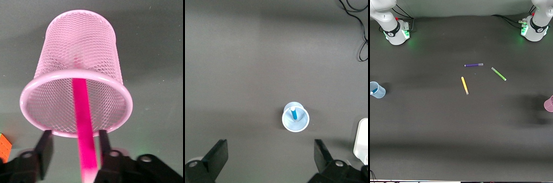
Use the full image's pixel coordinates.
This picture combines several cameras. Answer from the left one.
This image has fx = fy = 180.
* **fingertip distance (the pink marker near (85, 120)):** 3.8 cm
